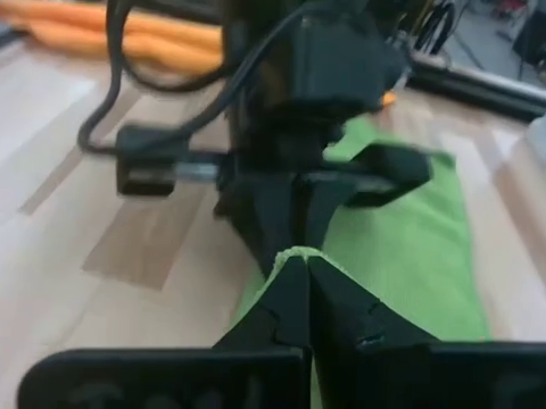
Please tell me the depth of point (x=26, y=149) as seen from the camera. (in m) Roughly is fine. 0.25
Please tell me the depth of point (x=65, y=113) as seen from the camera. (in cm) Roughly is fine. 29
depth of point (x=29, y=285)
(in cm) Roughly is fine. 18
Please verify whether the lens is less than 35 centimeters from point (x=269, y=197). Yes
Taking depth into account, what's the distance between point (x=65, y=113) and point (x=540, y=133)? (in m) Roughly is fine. 0.51
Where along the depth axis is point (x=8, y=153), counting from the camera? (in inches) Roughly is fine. 10
